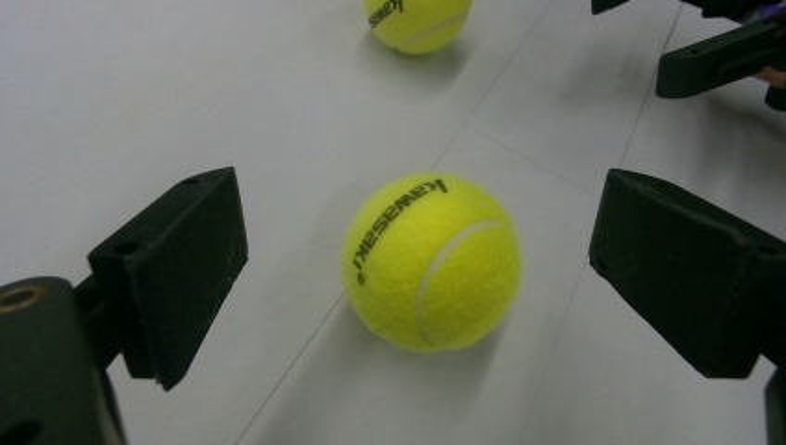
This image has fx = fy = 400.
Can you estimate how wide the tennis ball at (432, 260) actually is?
about 6 cm
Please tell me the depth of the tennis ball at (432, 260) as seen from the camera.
about 12 cm
